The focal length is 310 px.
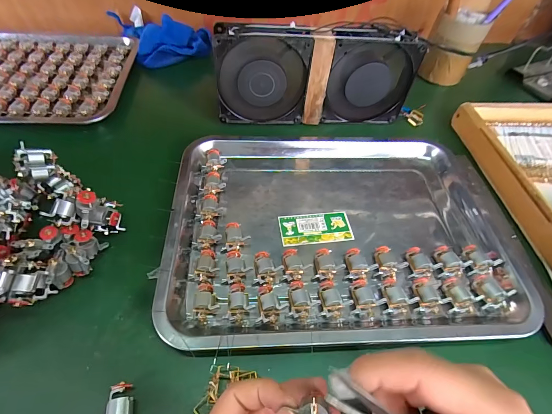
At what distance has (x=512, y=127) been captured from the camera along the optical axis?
1.451 feet

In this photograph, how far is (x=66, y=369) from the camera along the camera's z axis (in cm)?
24.5

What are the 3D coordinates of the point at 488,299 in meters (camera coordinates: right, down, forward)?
(0.201, 0.088, 0.291)

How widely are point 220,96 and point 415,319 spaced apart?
352 millimetres

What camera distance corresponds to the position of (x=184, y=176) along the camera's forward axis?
35.9cm

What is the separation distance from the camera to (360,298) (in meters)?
0.280

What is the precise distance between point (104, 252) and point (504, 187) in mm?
463

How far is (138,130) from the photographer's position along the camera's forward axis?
0.446m

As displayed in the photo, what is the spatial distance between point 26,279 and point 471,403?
0.314m

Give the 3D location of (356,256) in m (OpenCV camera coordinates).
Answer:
(0.080, 0.049, 0.307)

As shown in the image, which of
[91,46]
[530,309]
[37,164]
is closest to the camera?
[530,309]

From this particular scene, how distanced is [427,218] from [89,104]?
47.8cm

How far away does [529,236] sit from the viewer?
34.1cm

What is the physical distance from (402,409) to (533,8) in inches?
33.20

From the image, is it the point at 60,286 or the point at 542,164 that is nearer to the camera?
the point at 60,286

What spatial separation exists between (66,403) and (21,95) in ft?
1.407

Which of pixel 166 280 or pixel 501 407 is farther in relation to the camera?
pixel 166 280

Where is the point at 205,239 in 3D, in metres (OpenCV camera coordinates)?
(-0.071, 0.033, 0.309)

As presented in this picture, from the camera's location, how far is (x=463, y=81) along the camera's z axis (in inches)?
23.73

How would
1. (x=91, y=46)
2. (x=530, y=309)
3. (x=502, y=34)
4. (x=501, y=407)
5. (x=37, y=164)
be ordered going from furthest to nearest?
(x=502, y=34)
(x=91, y=46)
(x=37, y=164)
(x=530, y=309)
(x=501, y=407)

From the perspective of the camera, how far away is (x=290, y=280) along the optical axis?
0.958ft

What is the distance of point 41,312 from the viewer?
10.69 inches

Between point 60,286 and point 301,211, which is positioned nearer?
point 60,286
